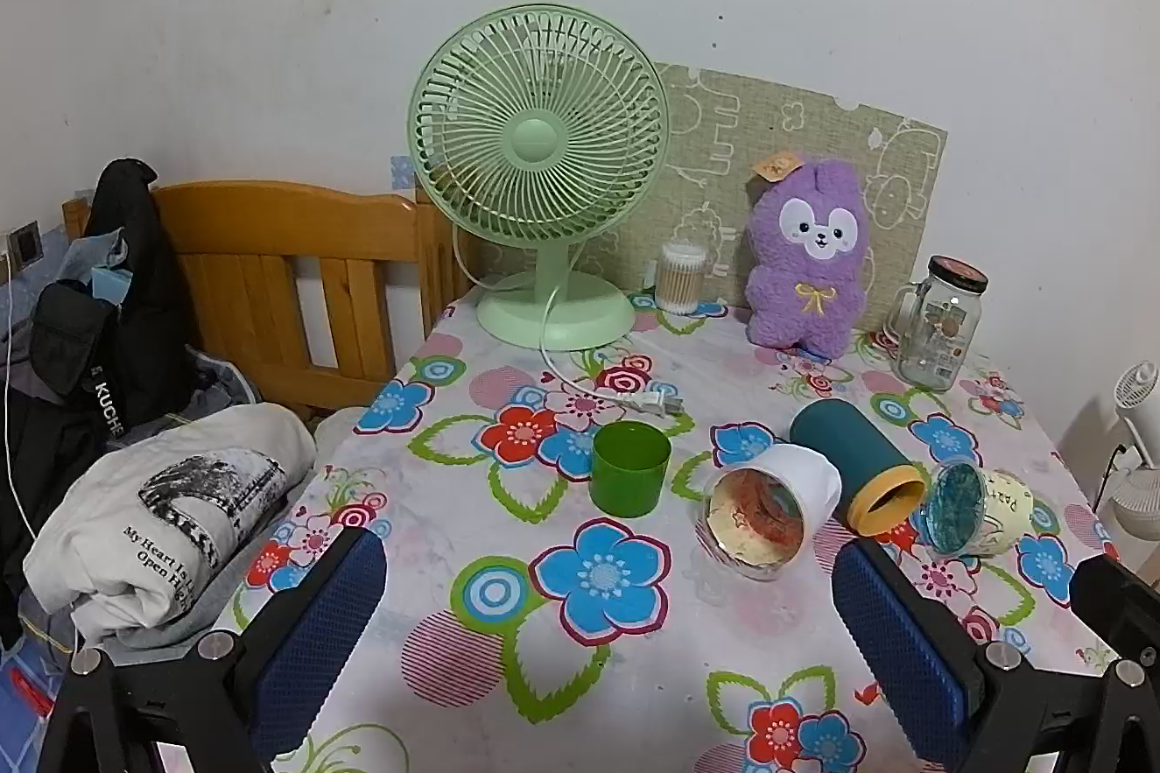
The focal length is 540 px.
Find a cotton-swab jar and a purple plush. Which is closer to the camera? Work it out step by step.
Cotton-swab jar: at (682, 278), depth ≈ 60.0 cm
Purple plush: at (812, 258), depth ≈ 52.1 cm
Compare the depths: 52.1 < 60.0
Answer: purple plush
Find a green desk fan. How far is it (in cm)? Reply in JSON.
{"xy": [540, 162], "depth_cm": 39.1}
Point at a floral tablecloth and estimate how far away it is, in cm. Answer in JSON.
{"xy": [584, 713], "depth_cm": 23.2}
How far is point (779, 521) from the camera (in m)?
0.35
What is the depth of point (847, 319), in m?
0.54
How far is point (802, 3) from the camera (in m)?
0.46
